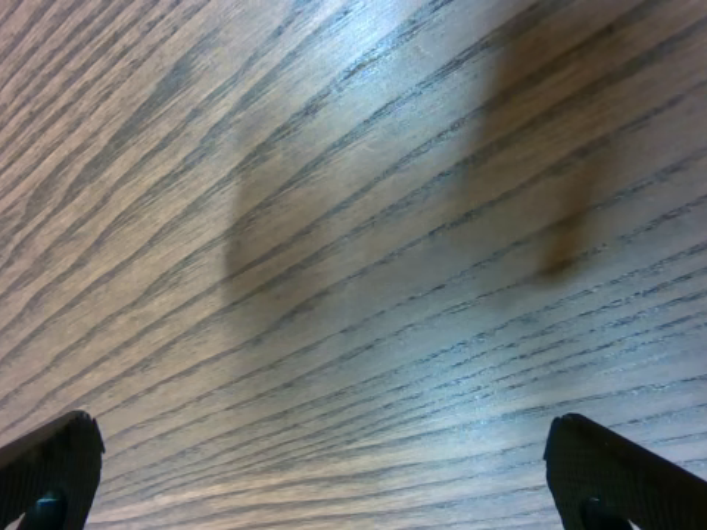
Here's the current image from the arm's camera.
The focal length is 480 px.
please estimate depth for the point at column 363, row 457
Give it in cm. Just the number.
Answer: 15.4
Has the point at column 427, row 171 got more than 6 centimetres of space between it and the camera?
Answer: yep
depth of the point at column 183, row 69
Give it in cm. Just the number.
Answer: 11.4
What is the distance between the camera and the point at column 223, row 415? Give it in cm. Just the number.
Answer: 16.1
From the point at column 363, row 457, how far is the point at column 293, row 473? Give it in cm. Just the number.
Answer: 2.8
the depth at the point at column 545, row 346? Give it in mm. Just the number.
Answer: 124
